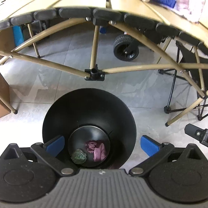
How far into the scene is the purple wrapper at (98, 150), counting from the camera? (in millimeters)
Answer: Approx. 478 millimeters
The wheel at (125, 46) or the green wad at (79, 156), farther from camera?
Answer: The wheel
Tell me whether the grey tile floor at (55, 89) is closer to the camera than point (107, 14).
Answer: No
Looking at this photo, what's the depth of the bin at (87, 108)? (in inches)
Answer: Approx. 14.9 inches
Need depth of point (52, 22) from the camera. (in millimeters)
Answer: Approx. 942 millimeters
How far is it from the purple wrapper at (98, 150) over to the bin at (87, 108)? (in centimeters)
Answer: Approx. 20.8 centimeters
